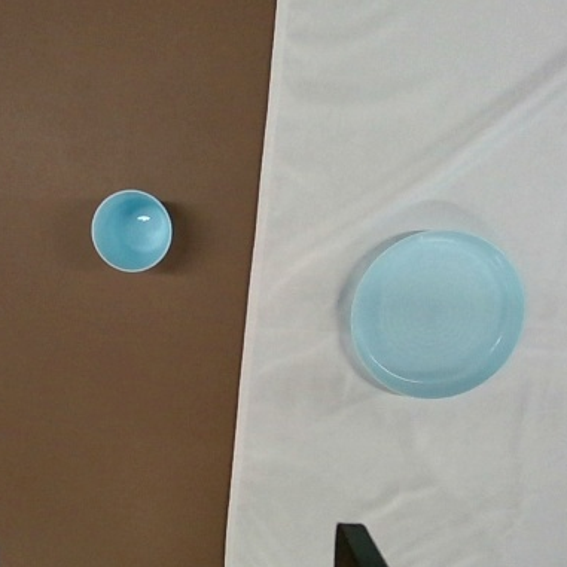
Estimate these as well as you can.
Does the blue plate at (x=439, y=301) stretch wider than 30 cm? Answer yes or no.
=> No
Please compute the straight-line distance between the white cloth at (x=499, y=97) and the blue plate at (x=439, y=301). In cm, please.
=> 21.2
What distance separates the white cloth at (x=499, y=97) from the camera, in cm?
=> 57.7
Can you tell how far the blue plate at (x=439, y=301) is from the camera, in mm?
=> 619
